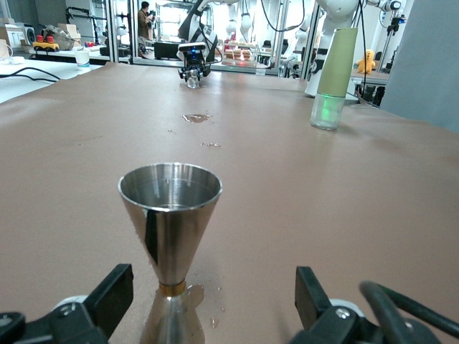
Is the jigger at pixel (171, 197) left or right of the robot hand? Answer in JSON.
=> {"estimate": "left"}
